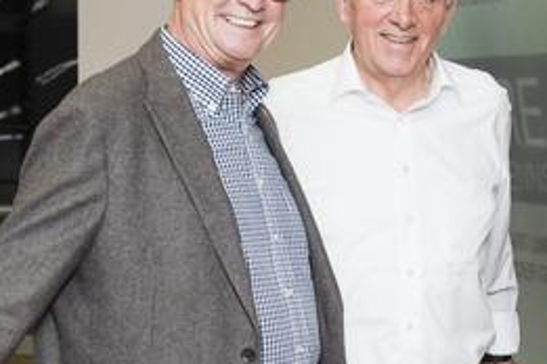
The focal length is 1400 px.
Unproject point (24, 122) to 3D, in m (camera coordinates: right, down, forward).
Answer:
(-1.80, -0.43, 10.43)

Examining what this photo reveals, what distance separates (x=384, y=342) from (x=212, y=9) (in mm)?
683

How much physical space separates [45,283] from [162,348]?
169mm

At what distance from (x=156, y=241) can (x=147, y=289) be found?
62 mm

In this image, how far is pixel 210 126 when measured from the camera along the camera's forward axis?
6.44 feet

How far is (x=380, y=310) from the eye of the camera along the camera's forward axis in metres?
2.36

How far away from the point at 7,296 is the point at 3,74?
29.1 feet

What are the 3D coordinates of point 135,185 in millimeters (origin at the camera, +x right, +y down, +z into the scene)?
(-176, 5, 1818)

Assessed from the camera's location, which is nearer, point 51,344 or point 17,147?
point 51,344

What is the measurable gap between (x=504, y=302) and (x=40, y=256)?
3.95ft

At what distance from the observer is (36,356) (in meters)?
1.86

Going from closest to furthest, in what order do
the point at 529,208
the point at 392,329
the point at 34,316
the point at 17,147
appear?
the point at 34,316
the point at 392,329
the point at 529,208
the point at 17,147

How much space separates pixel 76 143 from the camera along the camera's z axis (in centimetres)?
179

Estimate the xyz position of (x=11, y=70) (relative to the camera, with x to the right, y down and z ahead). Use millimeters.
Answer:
(-1875, -802, 10396)

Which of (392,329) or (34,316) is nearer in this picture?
(34,316)

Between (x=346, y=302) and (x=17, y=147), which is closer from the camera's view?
(x=346, y=302)

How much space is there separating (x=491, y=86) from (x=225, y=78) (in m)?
0.75

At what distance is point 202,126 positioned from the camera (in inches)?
76.3

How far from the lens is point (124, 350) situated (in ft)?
5.91

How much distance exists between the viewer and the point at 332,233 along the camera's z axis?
240cm

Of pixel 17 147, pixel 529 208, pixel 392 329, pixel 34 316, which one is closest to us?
pixel 34 316

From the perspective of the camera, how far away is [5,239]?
176 centimetres

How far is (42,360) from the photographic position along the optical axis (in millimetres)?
1843
